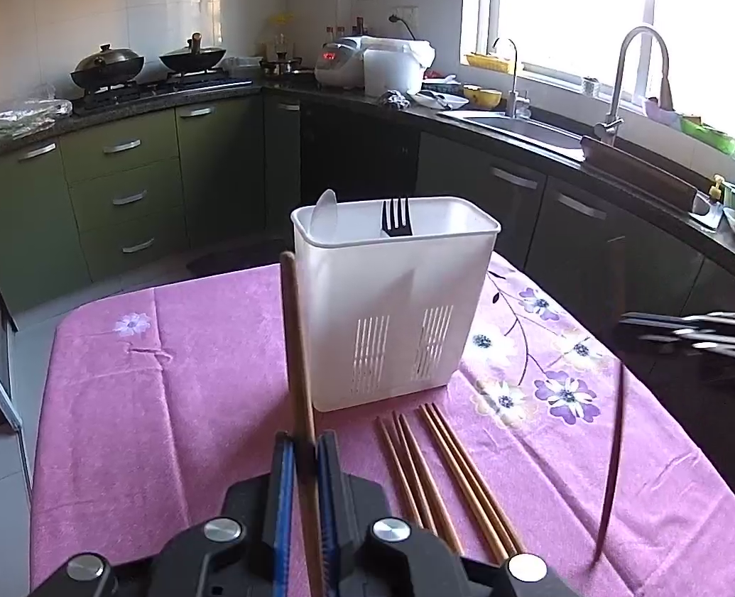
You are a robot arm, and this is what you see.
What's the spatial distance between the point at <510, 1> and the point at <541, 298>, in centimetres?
152.9 centimetres.
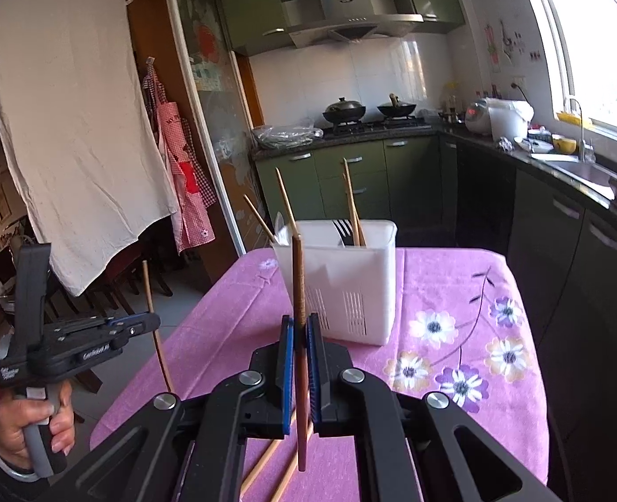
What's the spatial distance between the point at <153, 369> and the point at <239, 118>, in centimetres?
173.7 centimetres.
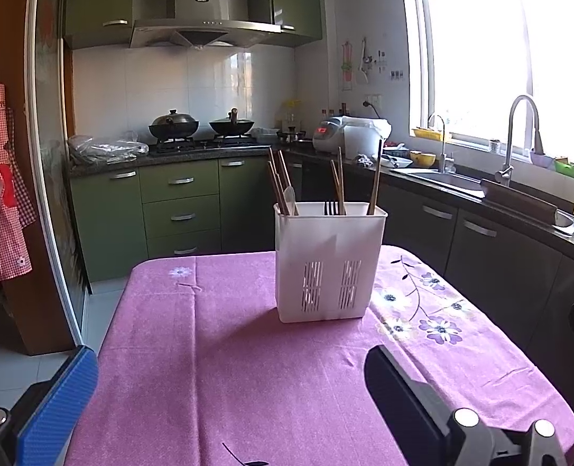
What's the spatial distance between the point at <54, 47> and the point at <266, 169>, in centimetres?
150.3 centimetres.
